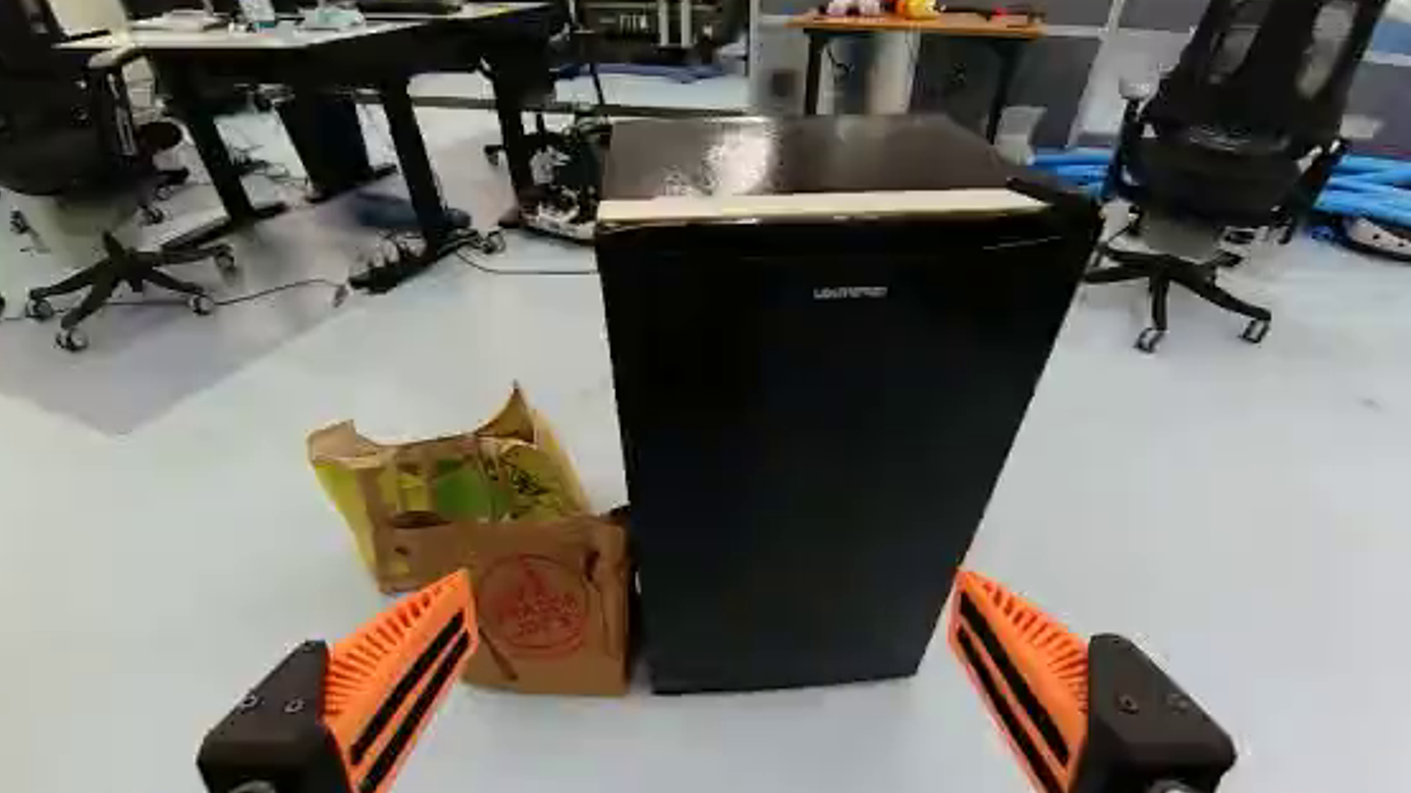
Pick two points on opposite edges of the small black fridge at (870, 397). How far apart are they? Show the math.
True span ≈ 44.0 cm
Opposite edges: (616, 410), (1035, 389)
Apparent span = √((1035 − 616)² + (410 − 389)²) = 420 px
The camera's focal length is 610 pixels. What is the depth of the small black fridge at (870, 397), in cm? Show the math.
Distance from the camera = focal length × true span / apparent span = 610 × 44.0 / 420 = 63.9 cm
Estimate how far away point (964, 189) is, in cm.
58.6
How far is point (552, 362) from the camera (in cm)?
178.2
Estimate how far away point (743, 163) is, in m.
0.640
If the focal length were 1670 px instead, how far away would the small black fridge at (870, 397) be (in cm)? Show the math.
Distance from the camera = focal length × true span / apparent span = 1670 × 44.0 / 420 = 175.0 cm
